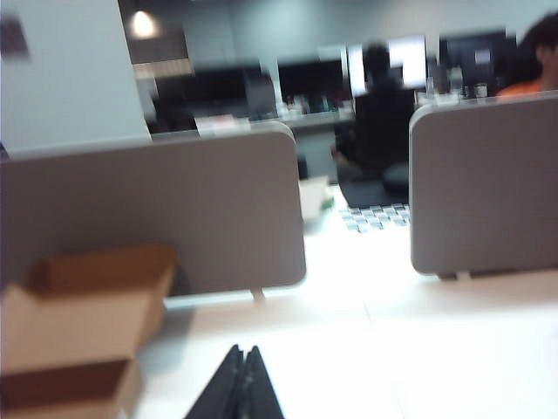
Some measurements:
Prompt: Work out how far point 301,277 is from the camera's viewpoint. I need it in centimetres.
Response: 77.5 centimetres.

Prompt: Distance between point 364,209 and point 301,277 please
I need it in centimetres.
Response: 50.9 centimetres.

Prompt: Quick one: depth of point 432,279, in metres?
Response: 0.802 metres.

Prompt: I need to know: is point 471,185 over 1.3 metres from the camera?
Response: Nope.

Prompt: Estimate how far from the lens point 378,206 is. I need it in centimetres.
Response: 122.8 centimetres.

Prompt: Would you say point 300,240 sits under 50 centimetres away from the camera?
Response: Nope.

